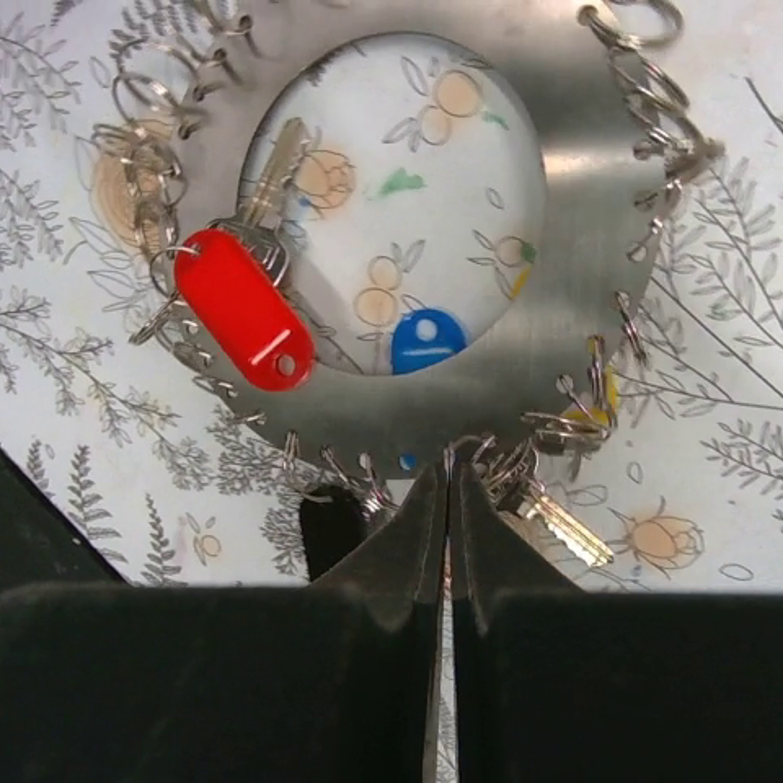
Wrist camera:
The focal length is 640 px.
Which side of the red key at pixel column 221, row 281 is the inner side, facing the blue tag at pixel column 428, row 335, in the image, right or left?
right
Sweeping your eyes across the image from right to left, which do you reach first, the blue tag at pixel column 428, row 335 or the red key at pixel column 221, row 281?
the blue tag
